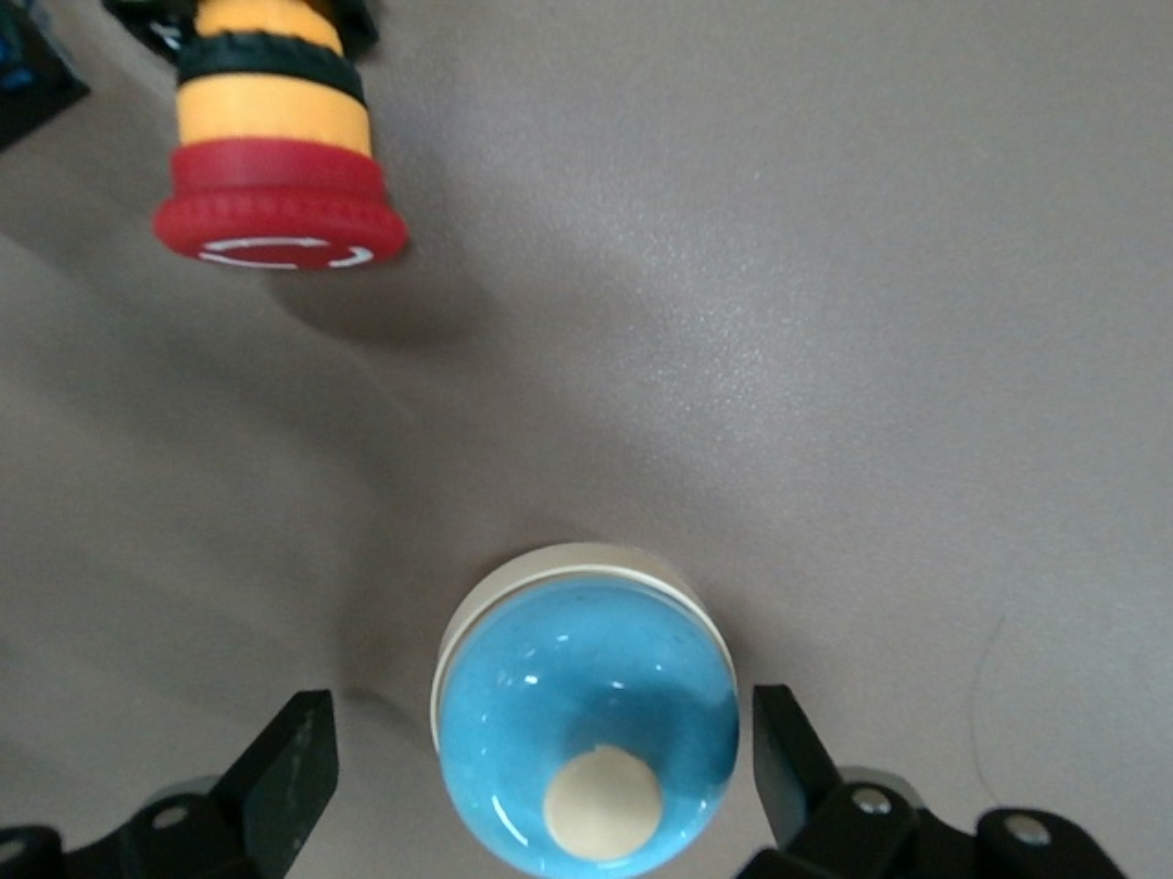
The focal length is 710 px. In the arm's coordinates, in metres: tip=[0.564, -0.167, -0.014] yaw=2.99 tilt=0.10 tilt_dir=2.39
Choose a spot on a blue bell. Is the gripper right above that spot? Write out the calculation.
Blue bell: pixel (587, 733)
Where the gripper would land: (543, 700)
Error right in the picture ~ 0.006 m
Error up in the picture ~ 0.017 m (as if seen from straight overhead; perspective puts the point's pixel below the landing spot)
Picture right, in the arm's axes = (cos(yaw), sin(yaw)) = (cos(2.99), sin(2.99)) = (-0.989, 0.151)
Picture up, in the arm's axes = (-sin(yaw), cos(yaw)) = (-0.151, -0.989)
Move = error right * picture right + error up * picture up = 0.006 * (-0.989, 0.151) + 0.017 * (-0.151, -0.989) = (-0.009, -0.016) m
Target = tip + move = (0.564, -0.167) + (-0.009, -0.016) = (0.555, -0.183) m
Distance to move = sqrt((-0.009)**2 + (-0.016)**2) = 0.018 m
Lined up (within 0.02 m)? 0.018 < 0.02, so yes
